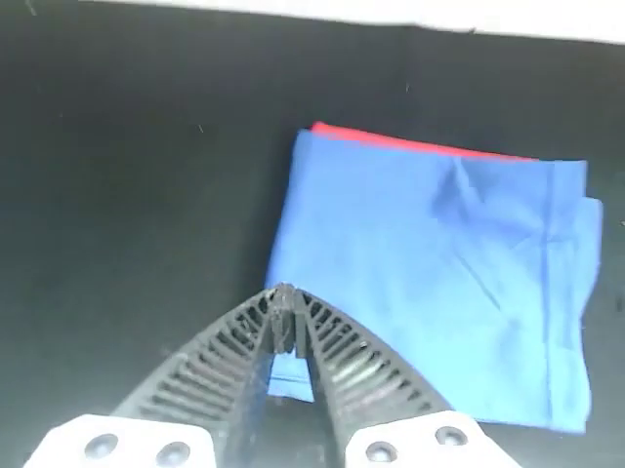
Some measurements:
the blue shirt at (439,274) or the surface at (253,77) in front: blue shirt at (439,274)
